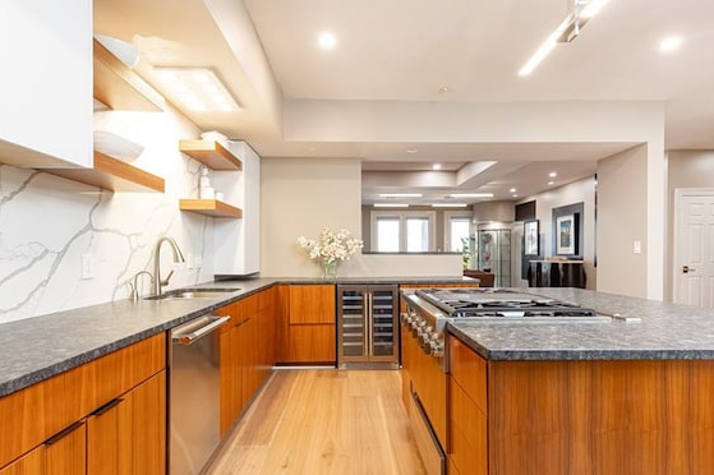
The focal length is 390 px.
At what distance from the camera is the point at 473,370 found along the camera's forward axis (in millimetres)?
1176

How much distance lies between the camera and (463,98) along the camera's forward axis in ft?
12.0

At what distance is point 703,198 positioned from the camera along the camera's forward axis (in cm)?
551

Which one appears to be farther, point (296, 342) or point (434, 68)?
point (296, 342)

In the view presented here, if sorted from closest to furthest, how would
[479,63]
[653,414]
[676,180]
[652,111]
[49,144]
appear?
[653,414] → [49,144] → [479,63] → [652,111] → [676,180]

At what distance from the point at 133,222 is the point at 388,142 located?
91.8 inches

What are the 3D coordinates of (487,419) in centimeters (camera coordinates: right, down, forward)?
(36, 50, 105)

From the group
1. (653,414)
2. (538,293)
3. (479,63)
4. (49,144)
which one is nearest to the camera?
(653,414)

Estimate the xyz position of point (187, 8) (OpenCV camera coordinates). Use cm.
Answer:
(-72, -98, 168)

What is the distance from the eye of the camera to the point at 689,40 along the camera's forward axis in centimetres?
263

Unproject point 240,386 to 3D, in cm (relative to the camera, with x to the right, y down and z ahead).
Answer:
(-76, 97, 254)

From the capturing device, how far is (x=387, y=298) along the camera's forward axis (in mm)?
3808

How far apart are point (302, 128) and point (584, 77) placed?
2477 millimetres

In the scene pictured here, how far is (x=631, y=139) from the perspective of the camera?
3686 mm

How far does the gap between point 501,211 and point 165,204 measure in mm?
9219

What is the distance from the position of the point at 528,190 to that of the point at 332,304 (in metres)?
6.49

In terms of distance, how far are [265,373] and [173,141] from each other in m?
1.96

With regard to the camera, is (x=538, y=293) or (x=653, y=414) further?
(x=538, y=293)

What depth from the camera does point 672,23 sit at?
2429mm

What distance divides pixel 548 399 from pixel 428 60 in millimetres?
2605

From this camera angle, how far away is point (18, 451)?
0.88m

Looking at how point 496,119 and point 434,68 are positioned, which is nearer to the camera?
point 434,68

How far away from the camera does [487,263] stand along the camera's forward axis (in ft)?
33.8
